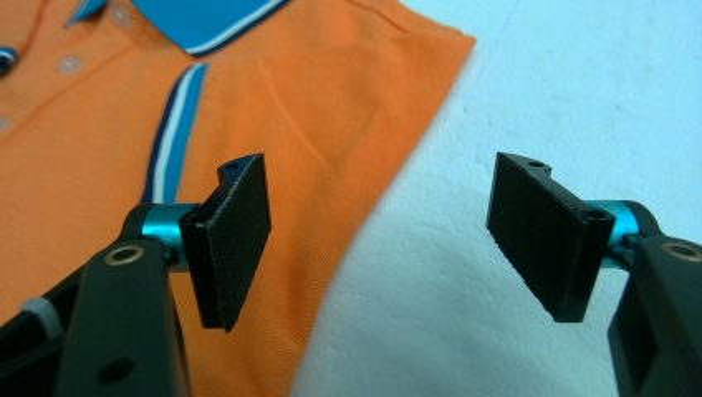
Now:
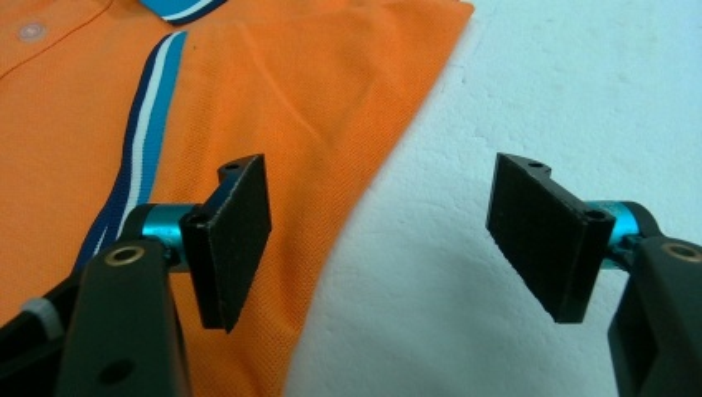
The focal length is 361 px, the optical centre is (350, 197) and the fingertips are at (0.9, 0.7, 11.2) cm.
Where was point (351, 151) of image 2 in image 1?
[356, 177]
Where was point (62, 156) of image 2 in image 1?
[91, 179]
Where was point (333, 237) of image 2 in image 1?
[338, 258]
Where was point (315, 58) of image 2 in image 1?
[325, 89]
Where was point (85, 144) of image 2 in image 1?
[112, 168]
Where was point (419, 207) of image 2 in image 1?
[420, 231]
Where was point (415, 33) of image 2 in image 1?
[418, 65]
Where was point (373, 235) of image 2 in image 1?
[376, 257]
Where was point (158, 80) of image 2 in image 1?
[180, 109]
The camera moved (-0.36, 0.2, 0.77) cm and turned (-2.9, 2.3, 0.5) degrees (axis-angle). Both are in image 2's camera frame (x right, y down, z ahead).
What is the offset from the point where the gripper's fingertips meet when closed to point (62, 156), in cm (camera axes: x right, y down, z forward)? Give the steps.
Same point in image 1: (91, 179)
Lens distortion: small
Corrected for the turn = (91, 179) rotated by (2.9, -2.3, -0.5) degrees = (67, 162)
Disparity in y = 162 - 156 = 6 px, too small to triangulate
Estimated depth ≈ 14.9 cm
Right of the camera = (x - centre x) * depth / focal length = (62 - 350) * 14.9 / 361 = -11.9 cm
Down from the camera = (y - centre y) * depth / focal length = (156 - 197) * 14.9 / 361 = -1.7 cm
Offset = (right, down, depth) - fingertips = (-11.9, -1.7, 14.9) - (0.9, 0.7, 11.2) = (-12.8, -2.4, 3.7) cm
Between the fingers? no
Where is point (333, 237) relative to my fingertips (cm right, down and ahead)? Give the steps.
Same point in image 1: (338, 258)
Lens distortion: small
Corrected for the turn = (338, 258) rotated by (2.9, -2.3, -0.5) degrees = (324, 240)
Disparity in x = 324 - 333 = -9 px, too small to triangulate
Estimated depth ≈ 11.9 cm
Right of the camera = (x - centre x) * depth / focal length = (333 - 350) * 11.9 / 361 = -0.6 cm
Down from the camera = (y - centre y) * depth / focal length = (237 - 197) * 11.9 / 361 = 1.3 cm
Offset = (right, down, depth) - fingertips = (-0.6, 1.3, 11.9) - (0.9, 0.7, 11.2) = (-1.5, 0.6, 0.7) cm
Between the fingers? yes
